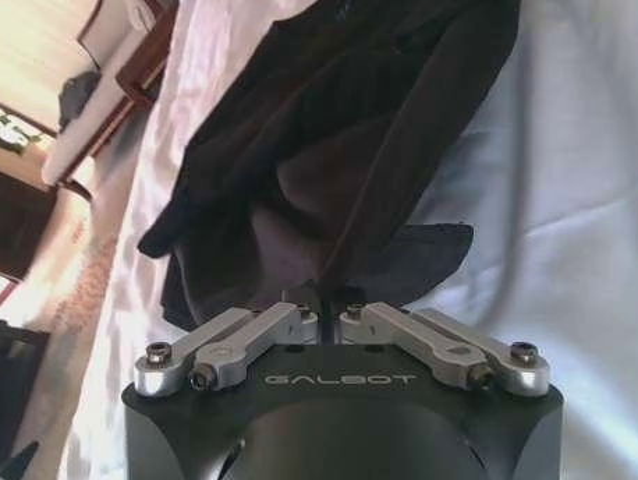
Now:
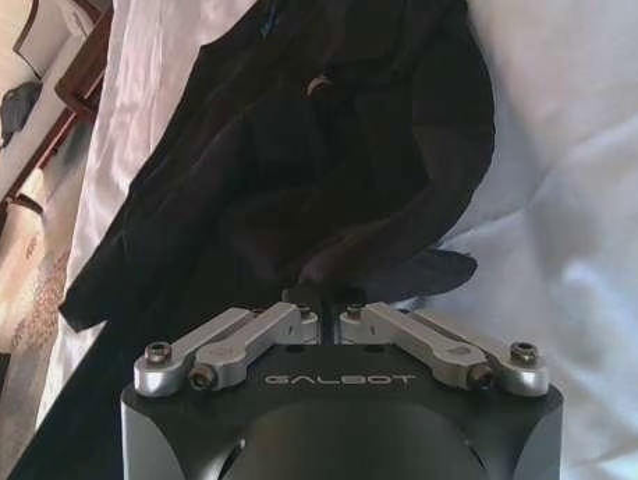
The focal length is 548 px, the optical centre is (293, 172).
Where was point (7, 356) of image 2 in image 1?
[47, 335]
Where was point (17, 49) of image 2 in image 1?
[80, 39]
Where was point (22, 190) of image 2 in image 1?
[75, 176]
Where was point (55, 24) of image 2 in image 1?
[118, 16]
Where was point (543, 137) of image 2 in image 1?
out of view
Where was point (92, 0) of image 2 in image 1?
out of view
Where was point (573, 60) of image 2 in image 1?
out of view
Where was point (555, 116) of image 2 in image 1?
out of view
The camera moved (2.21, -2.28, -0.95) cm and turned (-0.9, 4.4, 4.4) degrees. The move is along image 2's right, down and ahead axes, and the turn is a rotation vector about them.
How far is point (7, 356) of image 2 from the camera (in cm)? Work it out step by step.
In image 1: (47, 335)
Lens distortion: small
Without the rotation = (47, 335) rotated by (0.9, -4.4, -4.4) degrees = (10, 352)
Parallax in y = 352 - 356 = -4 px, too small to triangulate
Estimated depth ~ 315.6 cm
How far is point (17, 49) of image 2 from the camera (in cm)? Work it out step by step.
In image 1: (80, 39)
Lens distortion: small
Without the rotation = (80, 39) rotated by (0.9, -4.4, -4.4) degrees = (19, 44)
Parallax in y = 44 - 49 = -5 px, too small to triangulate
Estimated depth ~ 372.6 cm
